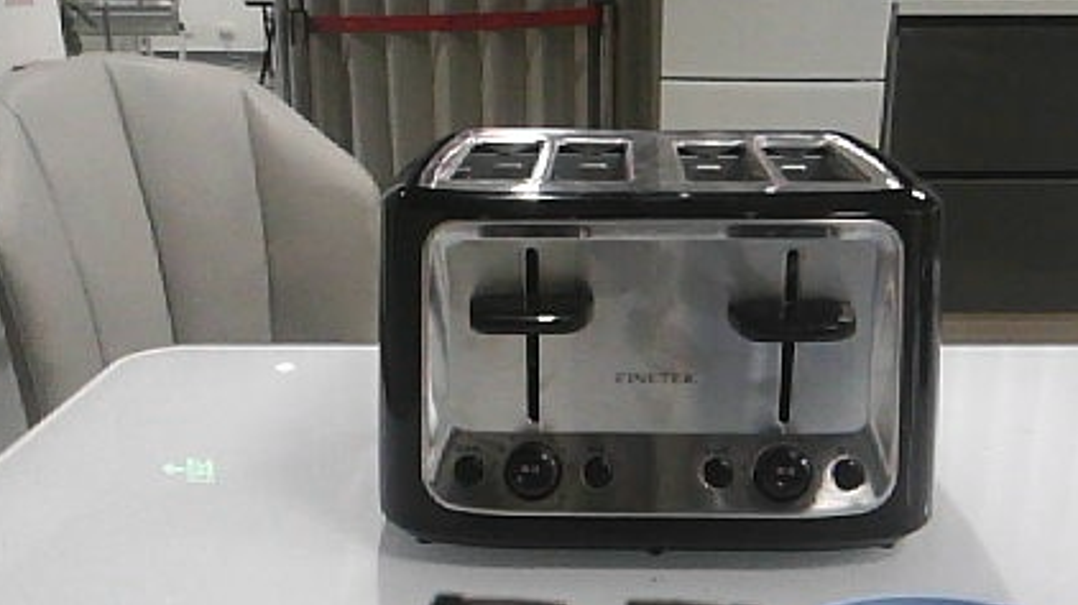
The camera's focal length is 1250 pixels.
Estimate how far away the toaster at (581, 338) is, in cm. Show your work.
Physical size ≈ 25.3 cm
Opposite edges: (378, 336), (938, 342)
Apparent size = √((938 - 378)² + (342 - 336)²) = 560 px
Depth = focal length × physical size / apparent size = 1250 × 25.3 / 560 = 56.5 cm
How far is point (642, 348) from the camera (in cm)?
56.5
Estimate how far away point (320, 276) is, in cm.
167.6
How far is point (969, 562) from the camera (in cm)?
59.8
